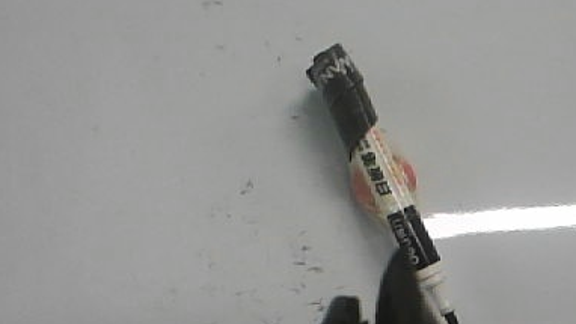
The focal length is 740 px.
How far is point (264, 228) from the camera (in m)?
0.349
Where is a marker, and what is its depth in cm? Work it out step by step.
Position in the image: (335, 76)
Edges: (370, 199), (412, 177)
Size in the image = sqrt((412 - 370)^2 + (199 - 177)^2) = 47 px
Physical size ≈ 2.2 cm
Distance from the camera = focal length * physical size / size in the image = 740 * 2.2 / 47 = 34.6 cm
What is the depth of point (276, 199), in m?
0.350
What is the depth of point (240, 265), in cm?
34.6
